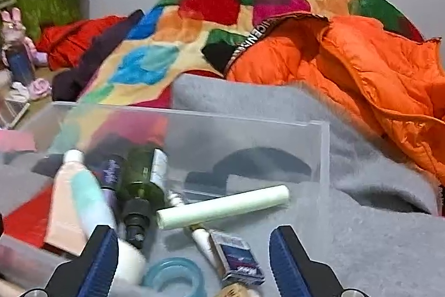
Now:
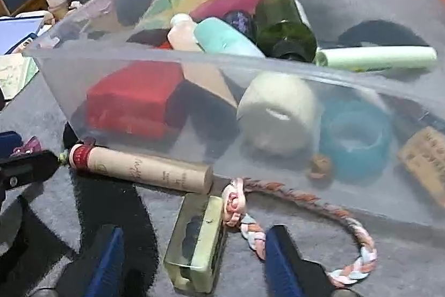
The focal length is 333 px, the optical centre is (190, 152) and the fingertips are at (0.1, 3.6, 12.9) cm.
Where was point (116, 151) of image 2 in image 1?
[9, 283]
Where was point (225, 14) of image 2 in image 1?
[103, 158]
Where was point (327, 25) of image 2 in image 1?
[205, 155]
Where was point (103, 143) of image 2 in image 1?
[1, 274]
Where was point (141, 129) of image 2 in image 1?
[24, 267]
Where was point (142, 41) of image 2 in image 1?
[42, 172]
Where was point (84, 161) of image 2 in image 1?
out of view
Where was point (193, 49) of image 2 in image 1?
[66, 199]
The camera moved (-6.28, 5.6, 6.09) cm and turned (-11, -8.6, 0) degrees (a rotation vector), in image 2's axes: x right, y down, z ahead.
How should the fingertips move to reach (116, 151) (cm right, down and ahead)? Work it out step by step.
In image 1: (9, 283)
Lens distortion: too large to triangulate
Depth: about 17.7 cm
Right of the camera = (x - centre x) * depth / focal length = (116 - 190) * 17.7 / 333 = -3.9 cm
Down from the camera = (y - centre y) * depth / focal length = (151 - 152) * 17.7 / 333 = -0.1 cm
From the fingertips = (right, down, depth) - fingertips = (-3.9, -0.1, 17.7) - (0.1, 3.6, 12.9) = (-4.0, -3.7, 4.8) cm
If I closed now, would that point be between the fingertips? no
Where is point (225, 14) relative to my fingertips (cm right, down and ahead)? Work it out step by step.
In image 1: (103, 158)
Lens distortion: too large to triangulate
Depth: about 24.2 cm
Right of the camera: about 2.7 cm
Down from the camera: about -10.7 cm
From the fingertips = (right, down, depth) - fingertips = (2.7, -10.7, 24.2) - (0.1, 3.6, 12.9) = (2.6, -14.3, 11.3) cm
If I closed now, would that point be between the fingertips? no
